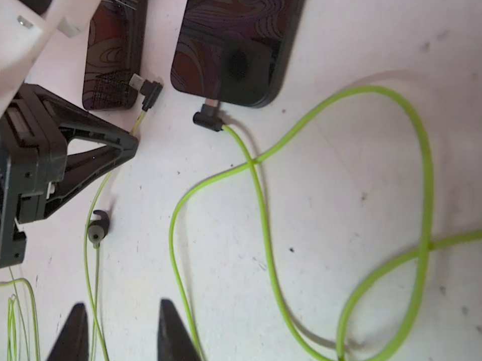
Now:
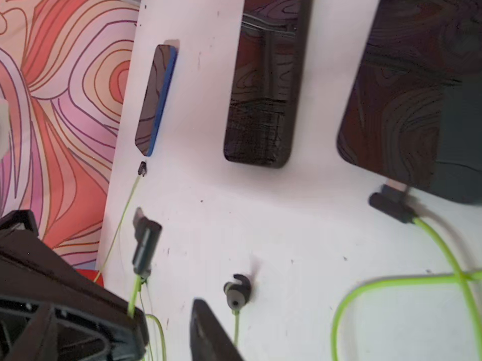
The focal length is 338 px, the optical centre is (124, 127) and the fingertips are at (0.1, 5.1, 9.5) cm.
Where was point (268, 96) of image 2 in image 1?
[127, 67]
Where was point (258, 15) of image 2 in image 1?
out of view
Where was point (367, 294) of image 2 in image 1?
[193, 196]
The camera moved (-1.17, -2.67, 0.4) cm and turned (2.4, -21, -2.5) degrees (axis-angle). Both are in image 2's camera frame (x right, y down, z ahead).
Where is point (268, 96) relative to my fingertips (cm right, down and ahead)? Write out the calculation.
Match in image 1: (127, 67)
Lens distortion: small, but non-square pixels can throw off triangulation
Depth ≈ 25.2 cm
Right of the camera ≈ 10.7 cm
Down from the camera ≈ -2.1 cm
From the fingertips = (right, down, depth) − fingertips = (10.7, -2.1, 25.2) − (0.1, 5.1, 9.5) = (10.6, -7.2, 15.7) cm
Would the fingertips close on that exact spot? no
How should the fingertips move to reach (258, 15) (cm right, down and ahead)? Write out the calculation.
Match in image 1: out of view, so can't triangulate
Depth ≈ 28.2 cm
Right of the camera ≈ 11.2 cm
Down from the camera ≈ -8.7 cm
From the fingertips = (right, down, depth) − fingertips = (11.2, -8.7, 28.2) − (0.1, 5.1, 9.5) = (11.1, -13.8, 18.7) cm
Would the fingertips close on that exact spot? no
